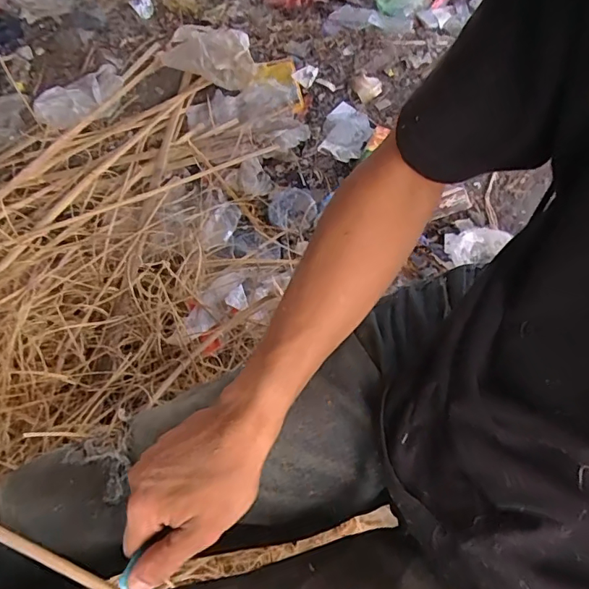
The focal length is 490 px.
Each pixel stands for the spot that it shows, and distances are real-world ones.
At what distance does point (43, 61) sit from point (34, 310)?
2.273ft

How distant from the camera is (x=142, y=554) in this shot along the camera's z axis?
1.152ft

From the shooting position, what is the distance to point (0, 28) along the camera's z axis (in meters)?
1.203

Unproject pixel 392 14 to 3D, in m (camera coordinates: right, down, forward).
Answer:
(0.228, -0.650, 1.106)

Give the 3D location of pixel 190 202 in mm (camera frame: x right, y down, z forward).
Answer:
(-191, -170, 901)

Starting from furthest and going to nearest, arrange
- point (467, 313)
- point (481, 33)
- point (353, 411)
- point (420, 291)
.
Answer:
point (420, 291) → point (353, 411) → point (467, 313) → point (481, 33)

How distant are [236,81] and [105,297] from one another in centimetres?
52.9

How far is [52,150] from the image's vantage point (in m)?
0.953

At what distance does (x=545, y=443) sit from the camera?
1.057ft

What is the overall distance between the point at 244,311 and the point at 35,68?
2.738 feet

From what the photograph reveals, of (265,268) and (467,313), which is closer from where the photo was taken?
(467,313)

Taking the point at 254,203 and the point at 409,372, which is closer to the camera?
the point at 409,372

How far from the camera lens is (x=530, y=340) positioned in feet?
1.189

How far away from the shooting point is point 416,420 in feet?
1.265

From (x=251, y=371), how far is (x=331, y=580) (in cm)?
16.6

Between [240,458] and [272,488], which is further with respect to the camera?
[272,488]

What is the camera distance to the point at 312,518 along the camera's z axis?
17.64 inches

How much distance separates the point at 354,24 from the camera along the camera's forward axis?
109.2 cm

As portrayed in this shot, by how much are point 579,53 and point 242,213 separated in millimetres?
700

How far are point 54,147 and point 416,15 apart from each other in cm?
84.5

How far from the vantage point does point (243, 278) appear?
804 mm

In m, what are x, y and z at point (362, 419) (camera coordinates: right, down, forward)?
(0.058, 0.105, 0.413)

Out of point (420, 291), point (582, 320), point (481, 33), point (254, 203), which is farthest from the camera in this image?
point (254, 203)
